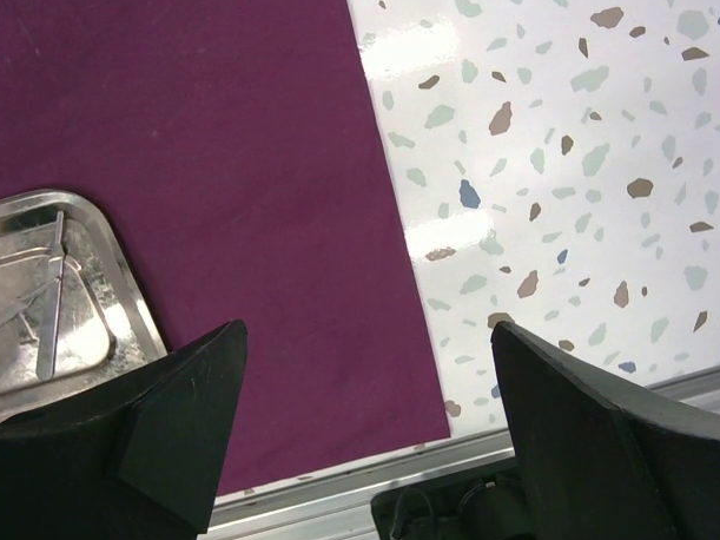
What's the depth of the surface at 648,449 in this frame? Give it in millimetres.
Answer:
around 64 mm
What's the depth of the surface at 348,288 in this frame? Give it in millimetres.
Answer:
around 329 mm
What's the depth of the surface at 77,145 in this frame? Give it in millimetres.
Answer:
around 293 mm
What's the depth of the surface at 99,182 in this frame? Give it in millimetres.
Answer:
around 300 mm
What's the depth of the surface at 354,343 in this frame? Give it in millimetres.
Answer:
around 341 mm
